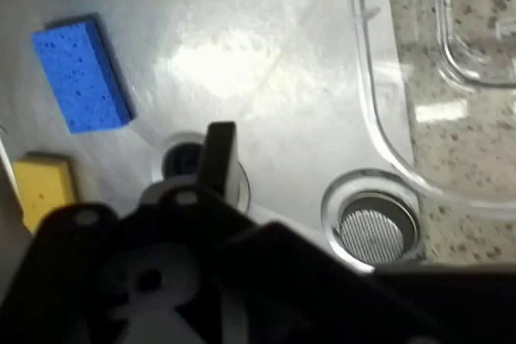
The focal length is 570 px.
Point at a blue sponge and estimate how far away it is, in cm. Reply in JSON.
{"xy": [70, 49], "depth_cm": 55.7}
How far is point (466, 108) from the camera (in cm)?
28.4
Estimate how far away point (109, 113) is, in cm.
57.1
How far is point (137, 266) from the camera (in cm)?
11.2
